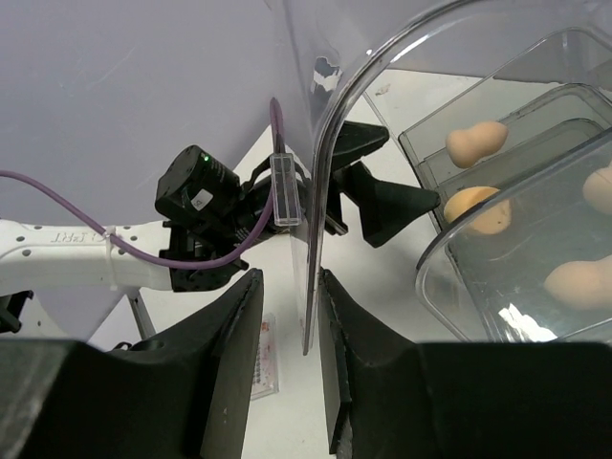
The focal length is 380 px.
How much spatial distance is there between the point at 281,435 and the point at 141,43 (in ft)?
2.43

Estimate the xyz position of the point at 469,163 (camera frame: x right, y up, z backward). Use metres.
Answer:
(0.153, 0.067, -0.350)

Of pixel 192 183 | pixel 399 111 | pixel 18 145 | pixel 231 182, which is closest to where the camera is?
pixel 192 183

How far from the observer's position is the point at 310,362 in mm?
506

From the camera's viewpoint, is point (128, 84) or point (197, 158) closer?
point (197, 158)

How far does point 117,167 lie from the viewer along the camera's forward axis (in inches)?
31.22

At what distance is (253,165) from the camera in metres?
0.85

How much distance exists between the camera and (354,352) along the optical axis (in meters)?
0.07

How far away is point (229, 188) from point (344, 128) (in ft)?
0.41

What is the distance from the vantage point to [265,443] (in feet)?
1.59

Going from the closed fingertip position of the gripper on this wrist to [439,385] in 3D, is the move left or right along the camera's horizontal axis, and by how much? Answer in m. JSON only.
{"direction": "right", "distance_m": 0.018}

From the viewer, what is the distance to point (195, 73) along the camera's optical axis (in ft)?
2.64

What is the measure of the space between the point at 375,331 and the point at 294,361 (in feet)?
1.52

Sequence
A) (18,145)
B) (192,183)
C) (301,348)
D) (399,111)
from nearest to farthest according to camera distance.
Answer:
(192,183) → (301,348) → (399,111) → (18,145)

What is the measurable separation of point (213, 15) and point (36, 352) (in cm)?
89.8

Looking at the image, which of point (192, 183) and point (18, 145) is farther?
point (18, 145)

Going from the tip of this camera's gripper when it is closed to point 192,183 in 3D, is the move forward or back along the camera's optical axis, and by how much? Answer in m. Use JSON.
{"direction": "forward", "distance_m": 0.171}

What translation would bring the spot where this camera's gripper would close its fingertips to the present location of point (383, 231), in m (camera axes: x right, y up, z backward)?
(0.077, 0.020, -0.190)

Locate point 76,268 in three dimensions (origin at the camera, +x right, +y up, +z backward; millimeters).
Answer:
(-233, -33, -377)

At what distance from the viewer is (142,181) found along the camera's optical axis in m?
0.83

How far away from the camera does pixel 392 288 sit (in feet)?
1.60

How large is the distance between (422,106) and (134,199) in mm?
633

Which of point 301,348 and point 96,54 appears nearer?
point 301,348

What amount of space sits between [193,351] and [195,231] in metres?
0.31

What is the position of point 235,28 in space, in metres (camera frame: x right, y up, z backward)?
(-0.154, 0.452, -0.811)

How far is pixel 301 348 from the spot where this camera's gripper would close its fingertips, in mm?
401

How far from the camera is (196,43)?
0.78m
